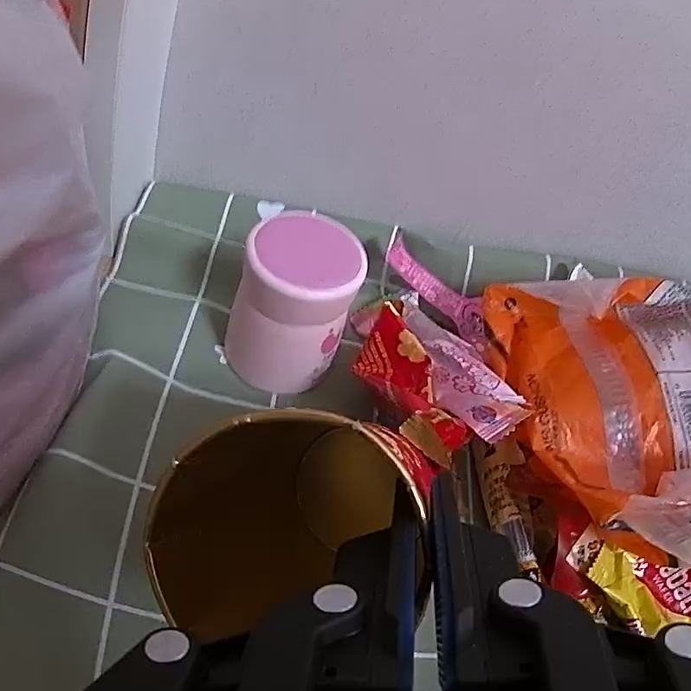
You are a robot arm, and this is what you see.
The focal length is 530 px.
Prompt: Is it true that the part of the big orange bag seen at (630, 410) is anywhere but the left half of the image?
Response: yes

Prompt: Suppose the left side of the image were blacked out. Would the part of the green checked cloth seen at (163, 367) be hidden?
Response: yes

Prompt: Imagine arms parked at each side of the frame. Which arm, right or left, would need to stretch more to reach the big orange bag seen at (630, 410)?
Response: left

